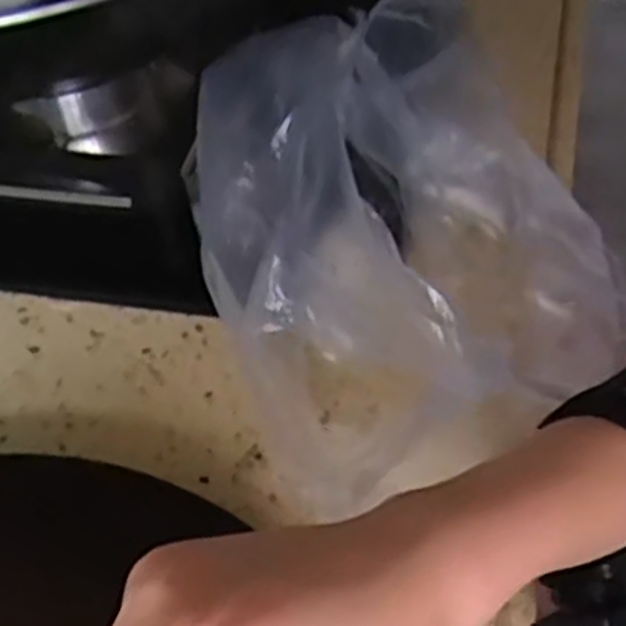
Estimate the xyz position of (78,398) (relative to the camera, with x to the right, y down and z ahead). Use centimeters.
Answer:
(-11.5, 4.2, 44.9)

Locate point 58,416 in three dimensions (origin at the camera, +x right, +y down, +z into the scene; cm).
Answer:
(-12.4, 5.1, 44.3)

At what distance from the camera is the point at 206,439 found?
16.69 inches

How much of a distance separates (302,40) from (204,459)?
193 mm

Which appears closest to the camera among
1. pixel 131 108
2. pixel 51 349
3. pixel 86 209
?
pixel 51 349

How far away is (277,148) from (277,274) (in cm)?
6.2

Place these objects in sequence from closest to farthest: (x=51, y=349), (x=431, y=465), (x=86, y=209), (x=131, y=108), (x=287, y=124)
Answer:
(x=431, y=465), (x=287, y=124), (x=51, y=349), (x=86, y=209), (x=131, y=108)

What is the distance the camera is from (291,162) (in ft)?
1.08

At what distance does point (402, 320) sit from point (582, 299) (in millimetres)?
116

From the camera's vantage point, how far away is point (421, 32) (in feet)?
1.19

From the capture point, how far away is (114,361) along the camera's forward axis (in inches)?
18.23

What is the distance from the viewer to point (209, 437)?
1.391 ft

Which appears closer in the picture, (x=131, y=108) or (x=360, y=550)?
(x=360, y=550)

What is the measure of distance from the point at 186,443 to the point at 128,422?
33mm

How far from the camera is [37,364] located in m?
0.47

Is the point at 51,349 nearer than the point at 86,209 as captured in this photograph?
Yes

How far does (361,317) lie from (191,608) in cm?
12.9

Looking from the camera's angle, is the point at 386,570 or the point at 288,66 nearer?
the point at 386,570

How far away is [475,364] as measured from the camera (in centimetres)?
30.0

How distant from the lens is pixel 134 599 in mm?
203

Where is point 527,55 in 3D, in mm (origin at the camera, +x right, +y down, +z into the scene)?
(156, -187, 656)

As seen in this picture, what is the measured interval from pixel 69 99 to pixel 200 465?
271 millimetres

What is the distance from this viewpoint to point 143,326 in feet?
1.57
